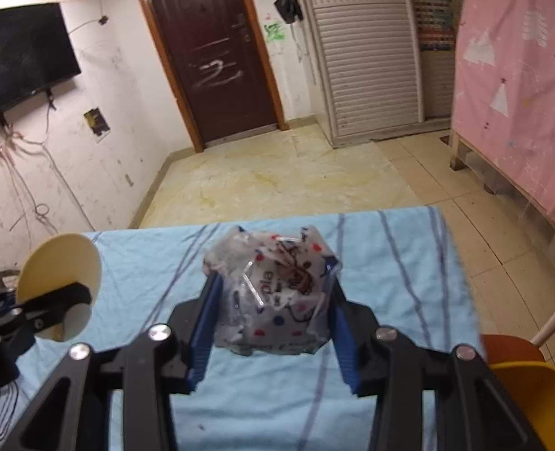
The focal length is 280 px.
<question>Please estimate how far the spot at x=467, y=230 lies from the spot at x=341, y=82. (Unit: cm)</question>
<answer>Approximately 122.7 cm</answer>
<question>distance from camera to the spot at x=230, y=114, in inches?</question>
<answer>Approximately 94.2 in</answer>
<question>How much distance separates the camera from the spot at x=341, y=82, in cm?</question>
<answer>Approximately 165.1 cm</answer>
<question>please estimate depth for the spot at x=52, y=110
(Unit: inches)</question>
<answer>Approximately 40.8 in</answer>
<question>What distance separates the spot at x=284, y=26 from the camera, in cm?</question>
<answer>Approximately 185.7 cm</answer>
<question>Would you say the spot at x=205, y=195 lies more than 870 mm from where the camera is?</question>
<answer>Yes</answer>
